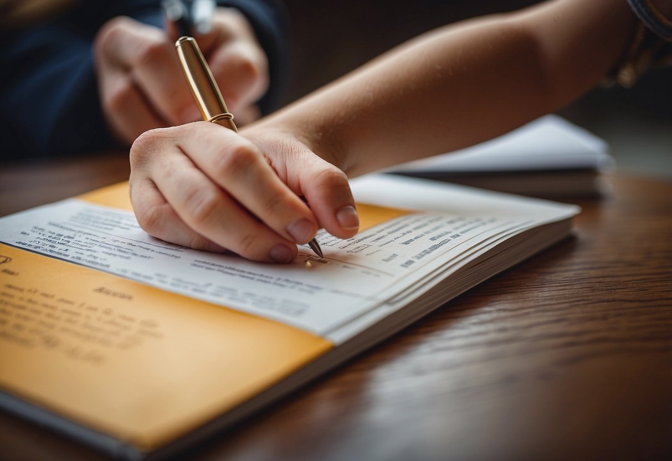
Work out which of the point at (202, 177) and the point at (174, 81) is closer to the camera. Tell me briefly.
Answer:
That's the point at (202, 177).
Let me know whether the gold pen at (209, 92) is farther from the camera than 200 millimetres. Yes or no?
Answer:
yes
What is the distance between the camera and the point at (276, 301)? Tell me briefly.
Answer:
It's about 284 millimetres away.
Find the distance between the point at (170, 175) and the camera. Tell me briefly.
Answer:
321 millimetres.
